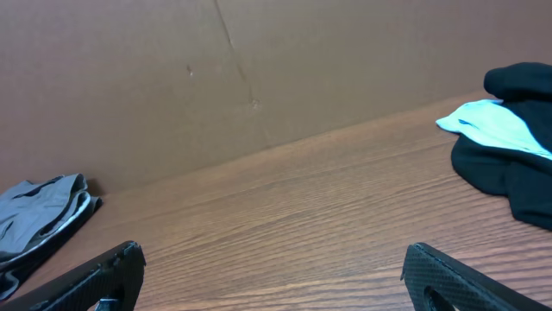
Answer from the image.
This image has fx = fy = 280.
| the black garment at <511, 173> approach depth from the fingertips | 21.0 centimeters |
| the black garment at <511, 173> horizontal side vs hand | right |
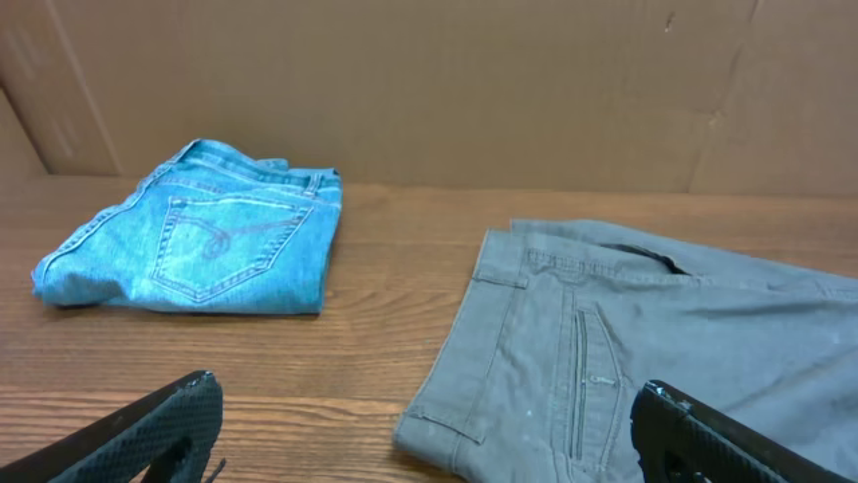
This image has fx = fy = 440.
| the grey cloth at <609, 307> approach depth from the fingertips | 25.7 centimeters |
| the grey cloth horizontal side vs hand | right |
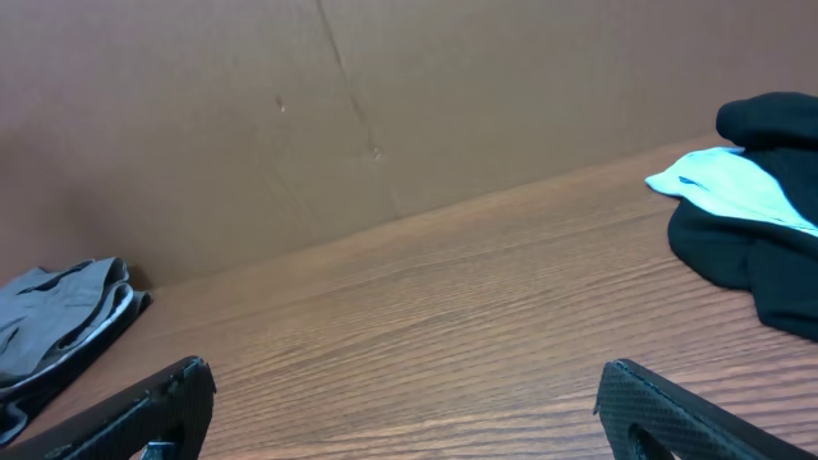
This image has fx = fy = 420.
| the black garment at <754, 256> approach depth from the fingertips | 21.1 centimeters |
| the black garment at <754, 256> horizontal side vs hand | right |
